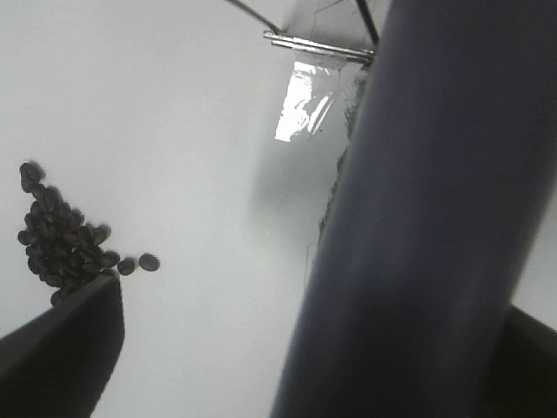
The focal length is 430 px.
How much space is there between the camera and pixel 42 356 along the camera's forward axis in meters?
0.082

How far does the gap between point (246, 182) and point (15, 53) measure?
0.121 meters

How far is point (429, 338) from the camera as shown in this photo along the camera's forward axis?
0.073 meters

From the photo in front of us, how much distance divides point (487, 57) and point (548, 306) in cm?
13.7

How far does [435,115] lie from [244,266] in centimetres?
14.2

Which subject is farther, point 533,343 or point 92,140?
point 92,140

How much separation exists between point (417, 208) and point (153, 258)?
16.3 cm

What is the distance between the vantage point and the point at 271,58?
168 millimetres

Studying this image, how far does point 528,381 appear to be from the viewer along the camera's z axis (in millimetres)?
82

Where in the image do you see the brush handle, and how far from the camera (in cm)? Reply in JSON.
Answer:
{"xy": [418, 226], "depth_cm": 6.9}

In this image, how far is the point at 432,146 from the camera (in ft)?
0.220

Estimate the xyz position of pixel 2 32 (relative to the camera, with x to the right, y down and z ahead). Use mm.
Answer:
(-124, -72, 196)

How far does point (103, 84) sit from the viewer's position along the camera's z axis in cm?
19.1

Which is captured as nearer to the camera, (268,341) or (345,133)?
(345,133)

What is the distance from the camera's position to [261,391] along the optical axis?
0.210 meters

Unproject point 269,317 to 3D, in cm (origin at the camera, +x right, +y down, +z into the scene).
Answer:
(-0.4, 5.6, 19.8)

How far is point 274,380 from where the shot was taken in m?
0.206

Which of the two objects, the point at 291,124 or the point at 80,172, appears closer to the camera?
the point at 291,124
